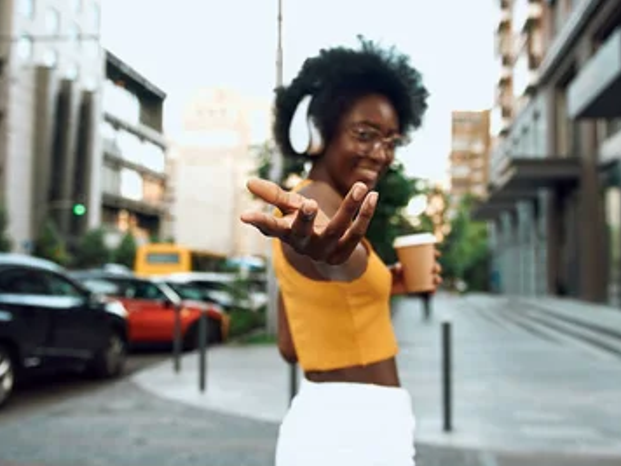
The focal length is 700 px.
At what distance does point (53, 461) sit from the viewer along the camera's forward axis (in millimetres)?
4782

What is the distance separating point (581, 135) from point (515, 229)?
18.1m

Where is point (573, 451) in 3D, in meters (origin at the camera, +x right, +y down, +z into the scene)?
(1.93, 1.60, 5.13)

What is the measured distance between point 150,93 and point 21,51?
446mm

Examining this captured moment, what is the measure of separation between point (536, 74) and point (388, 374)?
30.7 metres

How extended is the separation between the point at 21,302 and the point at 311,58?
6493 millimetres

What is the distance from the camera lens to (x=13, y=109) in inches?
151

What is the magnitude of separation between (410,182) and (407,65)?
15.3 feet

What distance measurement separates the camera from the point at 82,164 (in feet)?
12.4

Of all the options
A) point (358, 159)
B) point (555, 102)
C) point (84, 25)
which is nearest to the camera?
point (358, 159)

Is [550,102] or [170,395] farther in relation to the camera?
[550,102]

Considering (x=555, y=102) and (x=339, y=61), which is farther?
(x=555, y=102)

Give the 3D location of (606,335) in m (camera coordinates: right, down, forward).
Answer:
(5.64, 1.96, 13.32)

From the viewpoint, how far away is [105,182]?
3788 millimetres

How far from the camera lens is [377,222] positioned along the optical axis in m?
5.01

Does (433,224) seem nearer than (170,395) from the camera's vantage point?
No

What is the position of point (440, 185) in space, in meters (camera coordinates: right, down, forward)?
(2.38, -0.86, 12.85)

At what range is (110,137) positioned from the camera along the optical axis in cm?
300

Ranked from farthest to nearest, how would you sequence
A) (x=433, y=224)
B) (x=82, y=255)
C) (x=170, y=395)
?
(x=433, y=224), (x=82, y=255), (x=170, y=395)

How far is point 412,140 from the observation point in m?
1.99

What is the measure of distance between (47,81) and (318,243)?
176 centimetres

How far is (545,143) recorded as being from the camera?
93.9 feet

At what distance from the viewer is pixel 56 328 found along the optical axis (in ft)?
26.3
